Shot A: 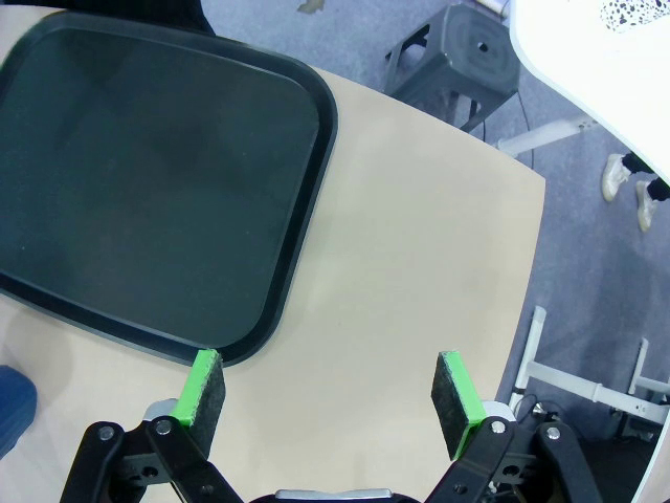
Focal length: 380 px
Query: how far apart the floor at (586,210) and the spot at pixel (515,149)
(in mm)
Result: 988 mm
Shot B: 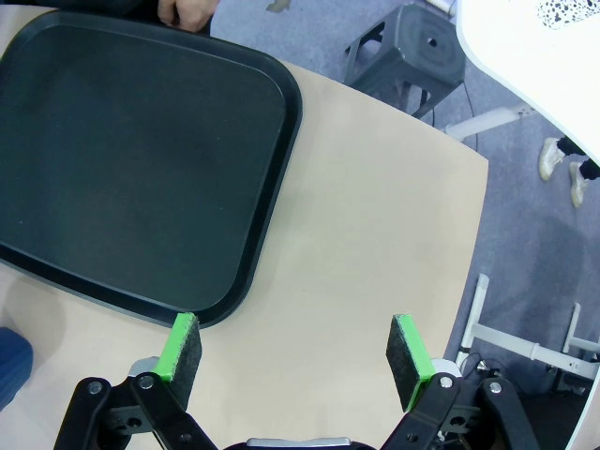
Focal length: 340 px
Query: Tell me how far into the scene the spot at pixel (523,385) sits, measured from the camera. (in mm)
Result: 1492 mm
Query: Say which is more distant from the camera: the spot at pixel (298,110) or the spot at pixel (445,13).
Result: the spot at pixel (445,13)
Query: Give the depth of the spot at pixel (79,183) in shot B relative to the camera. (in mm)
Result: 267 mm
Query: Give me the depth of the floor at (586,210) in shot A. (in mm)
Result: 1461 mm
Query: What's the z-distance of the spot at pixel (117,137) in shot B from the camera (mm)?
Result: 276 mm
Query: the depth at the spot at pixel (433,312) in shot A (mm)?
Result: 344 mm
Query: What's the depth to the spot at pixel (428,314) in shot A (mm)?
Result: 343 mm
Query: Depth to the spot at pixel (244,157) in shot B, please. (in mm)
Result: 305 mm
